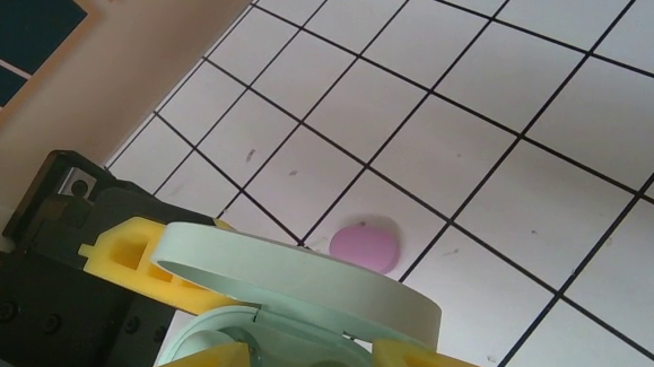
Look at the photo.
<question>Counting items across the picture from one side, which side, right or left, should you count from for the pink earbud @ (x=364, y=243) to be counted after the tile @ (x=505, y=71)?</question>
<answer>right</answer>
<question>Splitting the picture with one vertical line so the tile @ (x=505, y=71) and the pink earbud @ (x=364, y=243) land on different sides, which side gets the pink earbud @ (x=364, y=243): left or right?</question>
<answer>left</answer>
